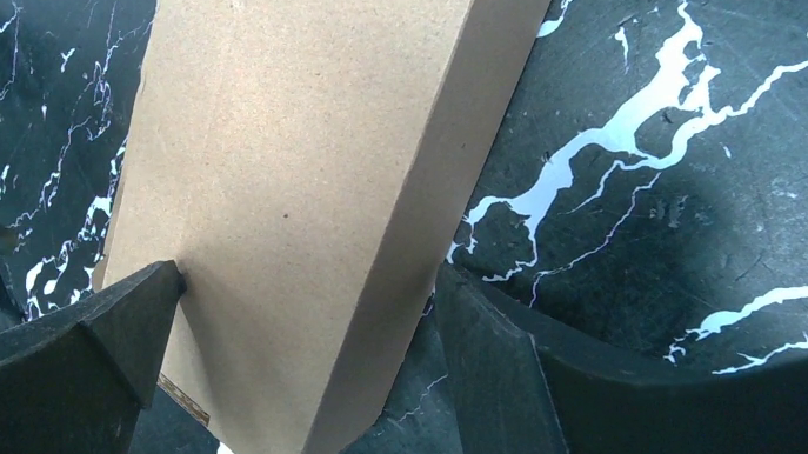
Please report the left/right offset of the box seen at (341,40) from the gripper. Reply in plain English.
The horizontal offset in the image from the tool tip to the box is 0.4 inches to the right.
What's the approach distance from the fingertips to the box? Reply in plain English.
Counting only the direction the gripper points, the box is ahead of the jaw tips by 0.9 inches.
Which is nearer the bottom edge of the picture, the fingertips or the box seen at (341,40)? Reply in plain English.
The fingertips are closer to the bottom edge than the box seen at (341,40).
